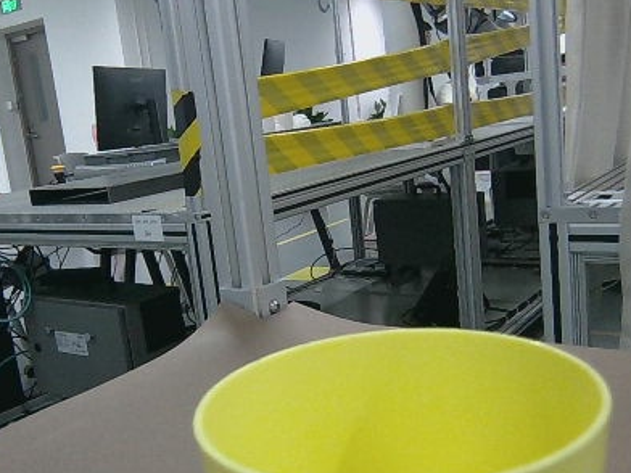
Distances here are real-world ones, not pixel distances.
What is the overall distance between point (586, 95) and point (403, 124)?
857mm

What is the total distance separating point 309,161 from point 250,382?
1.497 m

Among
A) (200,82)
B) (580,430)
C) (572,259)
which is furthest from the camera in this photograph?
(572,259)

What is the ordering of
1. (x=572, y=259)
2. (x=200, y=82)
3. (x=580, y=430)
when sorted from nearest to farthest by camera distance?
(x=580, y=430) → (x=200, y=82) → (x=572, y=259)

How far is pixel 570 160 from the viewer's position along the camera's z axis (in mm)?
1142

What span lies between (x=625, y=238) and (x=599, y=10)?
0.406 meters

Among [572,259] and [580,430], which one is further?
[572,259]

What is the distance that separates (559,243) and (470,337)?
2.832 feet

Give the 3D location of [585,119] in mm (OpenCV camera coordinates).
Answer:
(408, -176, 1150)

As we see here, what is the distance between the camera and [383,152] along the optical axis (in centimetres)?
195.1

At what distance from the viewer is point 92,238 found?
1.498 m

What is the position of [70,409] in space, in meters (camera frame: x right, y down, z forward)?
(-0.140, 0.098, 0.418)

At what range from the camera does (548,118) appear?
0.950 metres

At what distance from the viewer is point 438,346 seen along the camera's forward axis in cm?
16.9

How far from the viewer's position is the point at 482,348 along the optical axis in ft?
0.522

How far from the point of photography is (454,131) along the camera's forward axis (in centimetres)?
221.4

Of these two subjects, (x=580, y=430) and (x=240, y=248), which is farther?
(x=240, y=248)

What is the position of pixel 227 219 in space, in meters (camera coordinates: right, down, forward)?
(-0.057, -0.011, 0.485)

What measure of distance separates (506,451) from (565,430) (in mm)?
18

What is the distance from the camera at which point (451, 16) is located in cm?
212.3

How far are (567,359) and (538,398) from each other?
0.011 metres

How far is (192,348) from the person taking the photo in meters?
0.475

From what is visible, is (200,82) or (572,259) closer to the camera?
(200,82)
